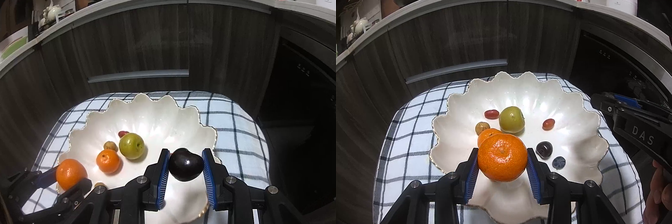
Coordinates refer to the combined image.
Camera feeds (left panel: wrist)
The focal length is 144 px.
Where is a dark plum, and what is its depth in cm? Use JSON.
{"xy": [186, 164], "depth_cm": 10.4}
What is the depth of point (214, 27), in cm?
50.4
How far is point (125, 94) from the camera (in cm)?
42.2
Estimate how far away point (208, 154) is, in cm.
11.1
